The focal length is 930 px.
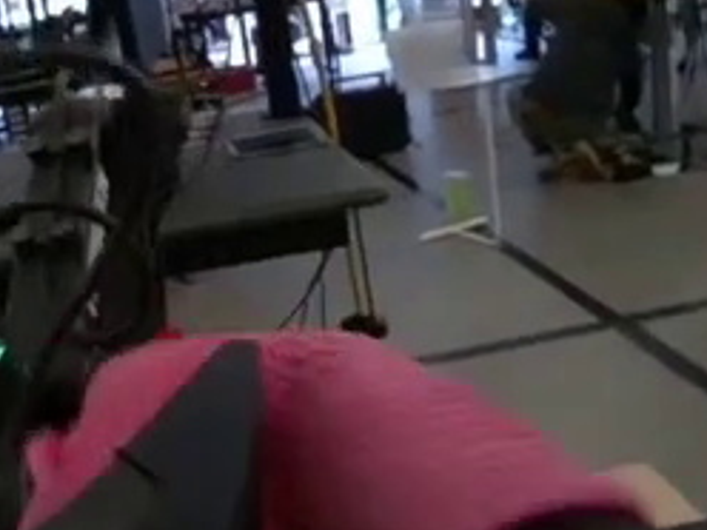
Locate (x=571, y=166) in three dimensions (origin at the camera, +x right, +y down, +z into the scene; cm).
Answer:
(100.8, -47.2, 456.5)

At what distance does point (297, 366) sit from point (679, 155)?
4.588m

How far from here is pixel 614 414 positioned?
2.469 m

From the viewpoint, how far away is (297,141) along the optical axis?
46.14 inches

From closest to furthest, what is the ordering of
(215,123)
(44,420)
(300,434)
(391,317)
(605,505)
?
(605,505) < (300,434) < (44,420) < (215,123) < (391,317)

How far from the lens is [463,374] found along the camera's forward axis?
2.775 m

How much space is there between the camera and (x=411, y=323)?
311.8 cm

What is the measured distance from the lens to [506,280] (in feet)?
11.093

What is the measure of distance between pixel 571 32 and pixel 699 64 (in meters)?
0.658

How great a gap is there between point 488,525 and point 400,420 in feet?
0.064

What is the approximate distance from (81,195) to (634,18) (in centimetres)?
466.7

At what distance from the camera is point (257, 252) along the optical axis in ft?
2.984

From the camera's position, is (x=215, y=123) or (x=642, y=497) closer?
(x=642, y=497)

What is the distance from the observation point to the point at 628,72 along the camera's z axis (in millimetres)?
4724

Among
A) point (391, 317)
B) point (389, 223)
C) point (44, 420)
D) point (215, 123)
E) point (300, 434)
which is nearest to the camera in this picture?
point (300, 434)

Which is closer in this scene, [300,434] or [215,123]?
[300,434]

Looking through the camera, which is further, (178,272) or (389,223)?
(389,223)

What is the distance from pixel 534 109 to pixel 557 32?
1.393 feet

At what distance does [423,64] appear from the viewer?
3580 mm

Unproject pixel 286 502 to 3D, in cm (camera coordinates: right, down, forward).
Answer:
(-0.7, 2.3, 9.2)

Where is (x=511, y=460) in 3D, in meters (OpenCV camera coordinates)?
(0.012, 0.015, 0.077)

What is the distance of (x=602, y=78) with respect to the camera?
15.403ft

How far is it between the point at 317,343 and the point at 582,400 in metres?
2.550
